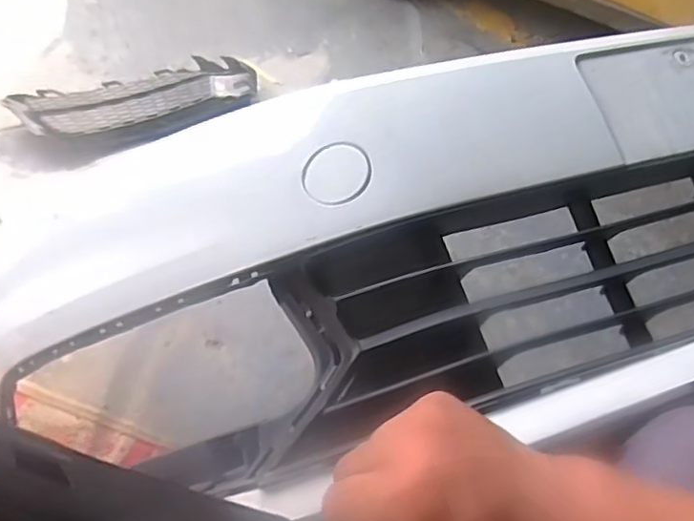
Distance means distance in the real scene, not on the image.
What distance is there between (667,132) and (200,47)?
3.667ft

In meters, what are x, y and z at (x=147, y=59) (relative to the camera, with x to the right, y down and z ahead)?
(-0.415, -0.426, 1.334)

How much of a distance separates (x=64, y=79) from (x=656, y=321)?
1213 millimetres

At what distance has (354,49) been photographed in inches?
54.94

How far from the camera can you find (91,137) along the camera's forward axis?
1160 millimetres

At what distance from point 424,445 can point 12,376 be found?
1.610ft

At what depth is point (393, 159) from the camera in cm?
45.8

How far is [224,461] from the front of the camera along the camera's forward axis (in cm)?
53.2

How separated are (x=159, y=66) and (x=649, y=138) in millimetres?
1097

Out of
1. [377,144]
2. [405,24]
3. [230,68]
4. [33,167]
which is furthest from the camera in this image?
[405,24]

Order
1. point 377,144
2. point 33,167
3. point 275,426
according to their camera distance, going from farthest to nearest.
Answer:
point 33,167
point 275,426
point 377,144

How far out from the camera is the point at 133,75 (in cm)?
129.2

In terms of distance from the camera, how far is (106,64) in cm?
131.9

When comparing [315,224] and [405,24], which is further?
[405,24]

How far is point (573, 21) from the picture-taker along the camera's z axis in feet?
4.758

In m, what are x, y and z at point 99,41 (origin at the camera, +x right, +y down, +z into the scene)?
(-0.527, -0.476, 1.373)

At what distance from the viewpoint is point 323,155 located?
0.474m

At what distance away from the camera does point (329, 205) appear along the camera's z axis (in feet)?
1.529

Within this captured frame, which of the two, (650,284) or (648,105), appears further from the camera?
(650,284)

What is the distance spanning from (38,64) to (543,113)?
3.854ft

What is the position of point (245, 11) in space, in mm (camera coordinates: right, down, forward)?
(-235, -587, 1454)

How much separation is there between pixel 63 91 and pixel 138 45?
203mm

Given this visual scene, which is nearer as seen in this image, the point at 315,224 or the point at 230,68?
the point at 315,224
